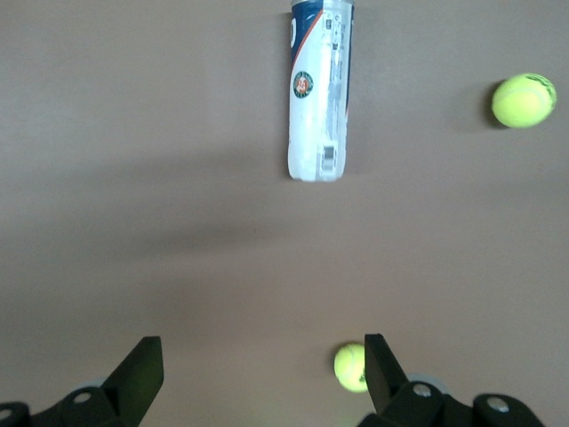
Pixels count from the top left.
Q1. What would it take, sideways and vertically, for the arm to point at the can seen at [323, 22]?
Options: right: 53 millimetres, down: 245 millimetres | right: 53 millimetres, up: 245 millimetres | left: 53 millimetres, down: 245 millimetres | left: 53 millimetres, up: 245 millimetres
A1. right: 53 millimetres, up: 245 millimetres

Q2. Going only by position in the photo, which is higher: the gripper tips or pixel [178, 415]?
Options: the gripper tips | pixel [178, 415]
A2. the gripper tips

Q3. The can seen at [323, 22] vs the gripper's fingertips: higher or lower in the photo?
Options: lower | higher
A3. higher

